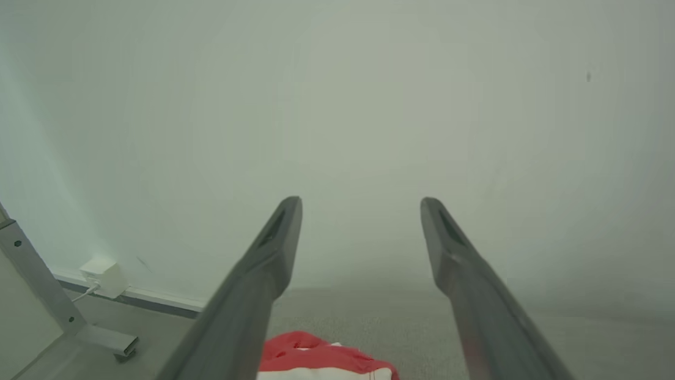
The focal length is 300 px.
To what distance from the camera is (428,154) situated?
1.359 feet

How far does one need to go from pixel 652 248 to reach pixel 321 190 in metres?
0.470

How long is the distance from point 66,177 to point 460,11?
87.7 cm

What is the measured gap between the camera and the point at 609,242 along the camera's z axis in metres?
0.386

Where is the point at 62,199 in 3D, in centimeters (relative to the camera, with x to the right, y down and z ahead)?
(-67.8, 2.4, 74.4)

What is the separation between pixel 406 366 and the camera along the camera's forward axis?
0.977 ft

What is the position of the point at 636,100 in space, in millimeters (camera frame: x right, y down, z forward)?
(341, -102, 312)

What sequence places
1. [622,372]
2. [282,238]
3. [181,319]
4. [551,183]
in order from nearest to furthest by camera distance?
[282,238], [622,372], [551,183], [181,319]

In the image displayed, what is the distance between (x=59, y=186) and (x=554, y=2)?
1.020 meters

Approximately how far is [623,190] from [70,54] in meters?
0.917

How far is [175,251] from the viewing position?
27.07 inches

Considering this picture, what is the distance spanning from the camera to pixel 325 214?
0.513 m

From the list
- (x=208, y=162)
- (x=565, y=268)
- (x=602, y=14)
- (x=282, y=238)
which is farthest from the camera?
(x=208, y=162)

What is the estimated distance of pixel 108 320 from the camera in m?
0.818

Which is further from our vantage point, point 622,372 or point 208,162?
point 208,162

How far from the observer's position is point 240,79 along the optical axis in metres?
0.460

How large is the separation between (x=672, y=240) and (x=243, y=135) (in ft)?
2.065

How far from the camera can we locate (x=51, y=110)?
2.057 ft

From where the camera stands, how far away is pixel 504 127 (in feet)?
1.210

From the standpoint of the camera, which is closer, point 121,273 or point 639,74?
point 639,74

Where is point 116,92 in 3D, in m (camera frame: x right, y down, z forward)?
(-0.407, -0.179, 0.550)

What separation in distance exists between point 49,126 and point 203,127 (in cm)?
42.1

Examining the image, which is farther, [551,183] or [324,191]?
[324,191]
